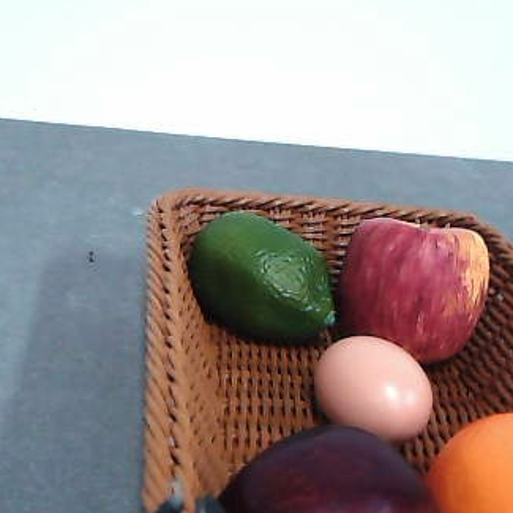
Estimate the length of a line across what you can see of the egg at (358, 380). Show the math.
Actual size: about 5.1 cm
Edges: (314, 366), (431, 405)
Size in the image = sqrt((431 - 314)^2 + (405 - 366)^2) = 123 px
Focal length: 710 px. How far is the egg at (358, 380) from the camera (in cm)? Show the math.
Depth = focal length * actual size / size in the image = 710 * 5.1 / 123 = 29.4 cm
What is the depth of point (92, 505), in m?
0.28
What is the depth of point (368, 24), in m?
0.67
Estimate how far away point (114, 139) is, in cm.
67.7
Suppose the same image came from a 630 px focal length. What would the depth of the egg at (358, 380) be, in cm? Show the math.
Depth = focal length * actual size / size in the image = 630 * 5.1 / 123 = 26.1 cm
